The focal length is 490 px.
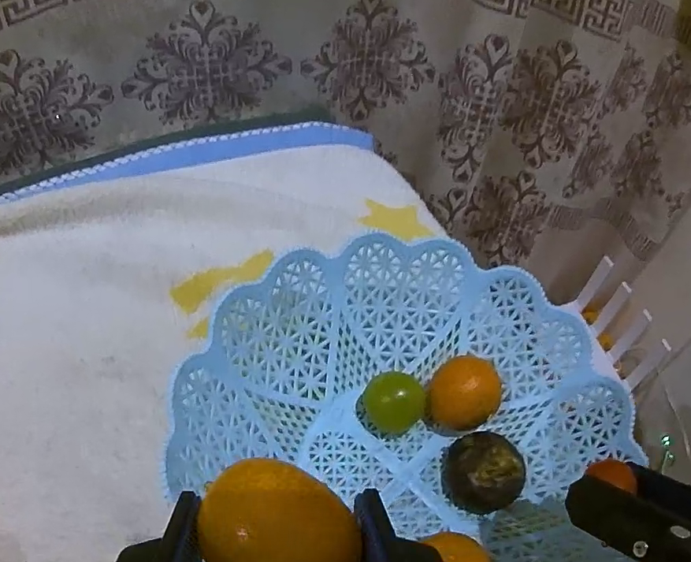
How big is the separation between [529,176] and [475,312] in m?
0.315

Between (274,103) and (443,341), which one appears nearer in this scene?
(443,341)

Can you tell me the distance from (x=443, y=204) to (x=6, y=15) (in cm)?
41.7

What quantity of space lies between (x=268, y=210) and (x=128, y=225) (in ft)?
0.308

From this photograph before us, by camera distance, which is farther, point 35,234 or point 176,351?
point 35,234

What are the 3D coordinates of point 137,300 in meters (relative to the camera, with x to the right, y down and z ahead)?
(-0.119, 0.008, 0.262)

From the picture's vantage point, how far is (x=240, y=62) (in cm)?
38.9

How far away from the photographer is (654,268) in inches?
31.48

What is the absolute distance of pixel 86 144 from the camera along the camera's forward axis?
0.382 metres

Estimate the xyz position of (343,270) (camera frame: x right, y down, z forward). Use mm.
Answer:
(-1, -5, 242)

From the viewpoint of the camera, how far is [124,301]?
0.262m

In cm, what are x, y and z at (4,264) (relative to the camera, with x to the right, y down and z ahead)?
(-23.4, -2.3, 27.9)

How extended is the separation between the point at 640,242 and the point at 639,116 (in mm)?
252

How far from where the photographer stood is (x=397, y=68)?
0.455m

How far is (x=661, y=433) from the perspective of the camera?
2.608 feet

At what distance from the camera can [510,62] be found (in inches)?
14.10

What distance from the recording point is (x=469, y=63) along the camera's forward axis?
0.366 m

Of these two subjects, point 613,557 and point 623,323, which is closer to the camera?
point 613,557

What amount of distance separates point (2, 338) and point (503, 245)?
0.533 meters

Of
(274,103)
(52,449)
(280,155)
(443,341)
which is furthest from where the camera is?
(274,103)

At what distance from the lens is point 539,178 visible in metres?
0.503

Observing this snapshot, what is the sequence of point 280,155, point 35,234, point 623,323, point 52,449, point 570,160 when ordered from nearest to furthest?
point 52,449 → point 35,234 → point 280,155 → point 570,160 → point 623,323

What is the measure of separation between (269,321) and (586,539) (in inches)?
7.20
